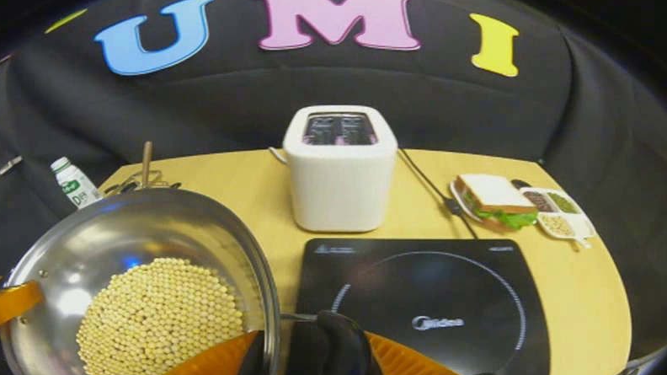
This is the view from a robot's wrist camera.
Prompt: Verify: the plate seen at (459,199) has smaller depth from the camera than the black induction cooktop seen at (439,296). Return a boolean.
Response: false

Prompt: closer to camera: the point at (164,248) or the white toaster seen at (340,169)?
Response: the point at (164,248)

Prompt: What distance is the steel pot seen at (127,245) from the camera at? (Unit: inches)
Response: around 7.2 inches

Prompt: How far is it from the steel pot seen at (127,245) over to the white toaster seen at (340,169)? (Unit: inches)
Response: around 9.4 inches

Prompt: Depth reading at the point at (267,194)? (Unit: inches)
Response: around 17.8 inches

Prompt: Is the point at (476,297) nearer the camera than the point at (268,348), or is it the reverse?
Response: the point at (268,348)

